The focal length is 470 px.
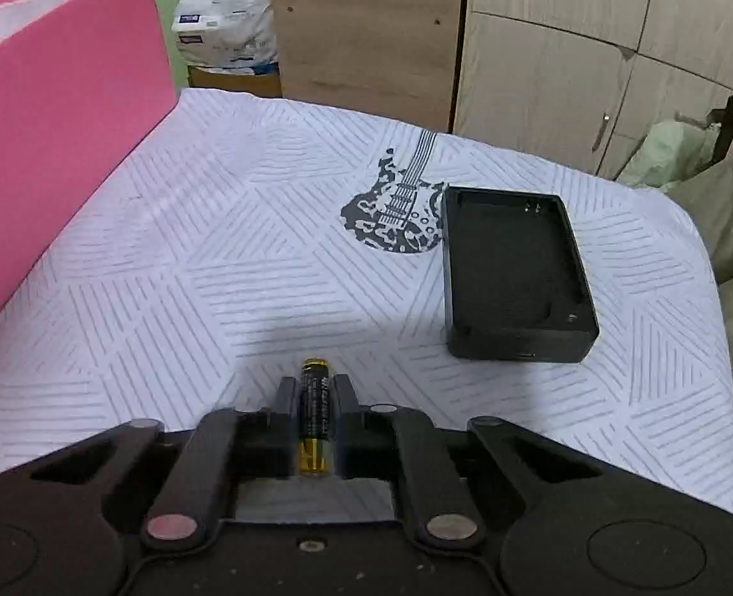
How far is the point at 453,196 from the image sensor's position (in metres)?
0.214

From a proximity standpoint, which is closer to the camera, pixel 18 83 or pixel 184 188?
pixel 18 83

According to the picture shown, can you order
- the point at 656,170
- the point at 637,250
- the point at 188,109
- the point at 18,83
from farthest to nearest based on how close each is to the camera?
the point at 656,170 → the point at 188,109 → the point at 637,250 → the point at 18,83

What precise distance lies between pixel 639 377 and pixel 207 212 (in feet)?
0.712

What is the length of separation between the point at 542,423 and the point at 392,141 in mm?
176

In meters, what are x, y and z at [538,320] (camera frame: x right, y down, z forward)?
(0.066, 0.009, 0.173)

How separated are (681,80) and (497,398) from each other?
3.456 feet

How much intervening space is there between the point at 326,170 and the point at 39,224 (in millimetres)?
157

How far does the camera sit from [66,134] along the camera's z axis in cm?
19.8

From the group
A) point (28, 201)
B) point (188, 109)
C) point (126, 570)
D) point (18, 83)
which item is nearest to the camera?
point (126, 570)

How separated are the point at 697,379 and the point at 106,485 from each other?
0.734 feet

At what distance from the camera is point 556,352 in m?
0.173

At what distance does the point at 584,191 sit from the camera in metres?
0.245

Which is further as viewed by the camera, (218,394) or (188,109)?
(188,109)

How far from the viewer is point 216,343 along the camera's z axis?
180 millimetres

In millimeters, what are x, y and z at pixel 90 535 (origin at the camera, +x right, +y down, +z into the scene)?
(-35, 32, 49)

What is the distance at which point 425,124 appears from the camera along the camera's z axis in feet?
3.730

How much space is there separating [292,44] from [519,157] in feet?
3.244

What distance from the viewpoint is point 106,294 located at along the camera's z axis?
19.2cm

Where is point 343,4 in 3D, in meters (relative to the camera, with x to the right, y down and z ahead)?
(-0.035, -0.670, 0.930)

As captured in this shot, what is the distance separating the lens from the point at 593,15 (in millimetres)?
772

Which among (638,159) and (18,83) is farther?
(638,159)

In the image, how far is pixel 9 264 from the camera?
0.181 metres
